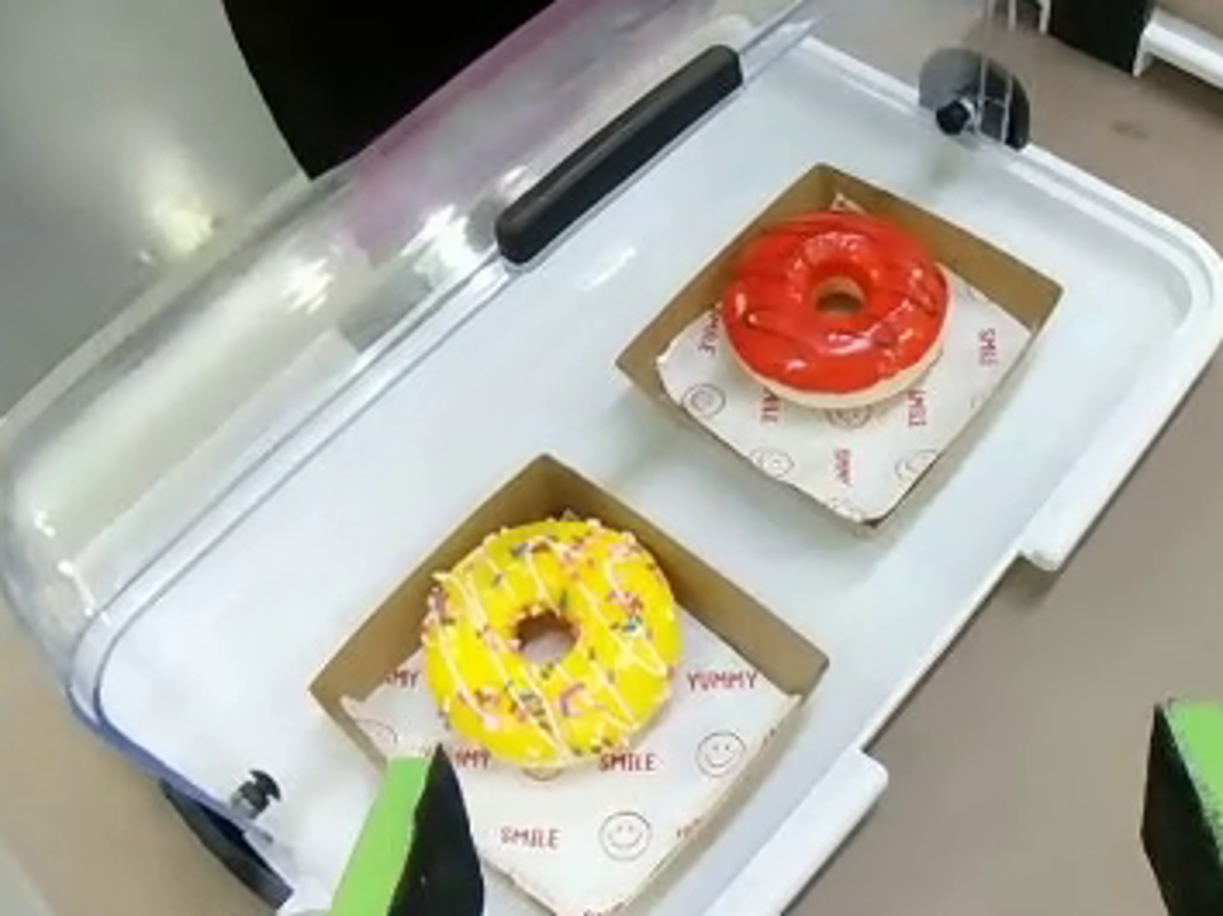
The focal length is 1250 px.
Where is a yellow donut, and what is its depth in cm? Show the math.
Pixel: (533, 710)
Endpoints: (430, 668), (678, 618)
Size in pixels = sqrt((678 - 430)^2 + (668 - 618)^2) = 253 px
Physical size ≈ 9.0 cm
Distance = focal length * physical size / size in pixels = 1250 * 9.0 / 253 = 44.5 cm
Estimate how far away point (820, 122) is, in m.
0.613
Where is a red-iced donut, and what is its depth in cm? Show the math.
Pixel: (837, 302)
Endpoints: (735, 275), (938, 343)
Size in pixels = sqrt((938 - 735)^2 + (343 - 275)^2) = 214 px
Physical size ≈ 8.7 cm
Distance = focal length * physical size / size in pixels = 1250 * 8.7 / 214 = 50.8 cm
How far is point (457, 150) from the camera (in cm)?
36.3
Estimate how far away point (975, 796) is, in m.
0.428
